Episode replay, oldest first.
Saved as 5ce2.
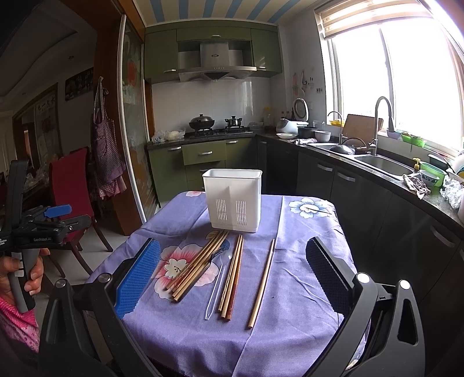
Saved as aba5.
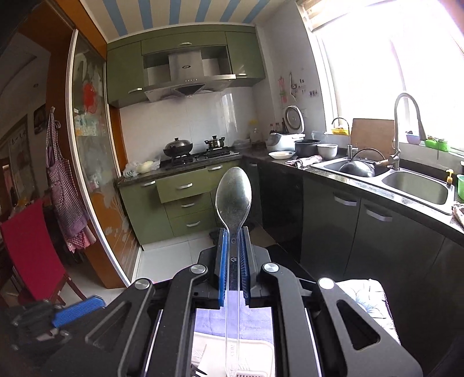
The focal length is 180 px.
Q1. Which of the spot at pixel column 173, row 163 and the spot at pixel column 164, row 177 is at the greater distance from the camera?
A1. The spot at pixel column 173, row 163.

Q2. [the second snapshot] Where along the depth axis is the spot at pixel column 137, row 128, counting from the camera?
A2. 71.9 in.

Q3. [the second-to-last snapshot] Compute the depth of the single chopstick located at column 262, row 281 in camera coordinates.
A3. 12.4 in.

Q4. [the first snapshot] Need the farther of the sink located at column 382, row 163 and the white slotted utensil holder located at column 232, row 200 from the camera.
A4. The sink.

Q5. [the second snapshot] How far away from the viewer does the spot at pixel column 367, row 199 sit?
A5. 20.9 in.

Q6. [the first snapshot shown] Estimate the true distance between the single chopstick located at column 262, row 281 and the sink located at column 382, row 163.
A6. 45.2 in.

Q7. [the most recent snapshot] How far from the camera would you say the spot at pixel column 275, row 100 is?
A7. 69.1 in.

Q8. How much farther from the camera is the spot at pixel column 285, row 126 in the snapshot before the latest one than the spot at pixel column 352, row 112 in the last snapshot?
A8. 21.2 in.

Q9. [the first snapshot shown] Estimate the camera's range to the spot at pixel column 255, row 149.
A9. 81.3 in.

